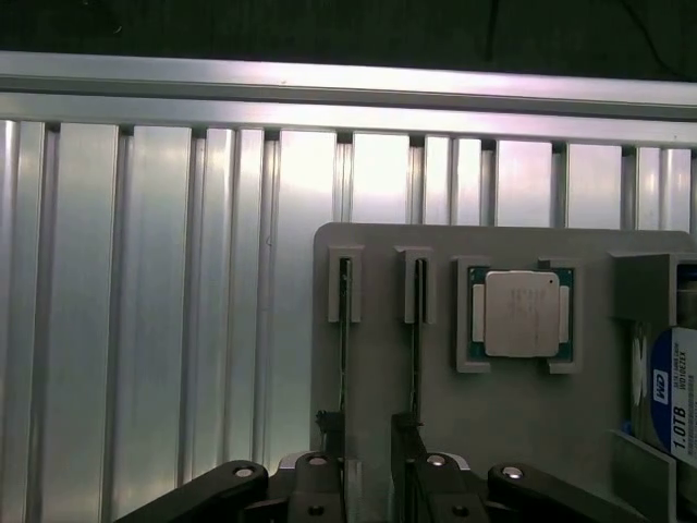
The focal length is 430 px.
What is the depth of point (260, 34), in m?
1.094
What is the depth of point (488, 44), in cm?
112.1
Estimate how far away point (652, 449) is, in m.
0.202
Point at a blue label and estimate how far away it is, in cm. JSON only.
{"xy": [661, 356], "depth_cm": 20.2}
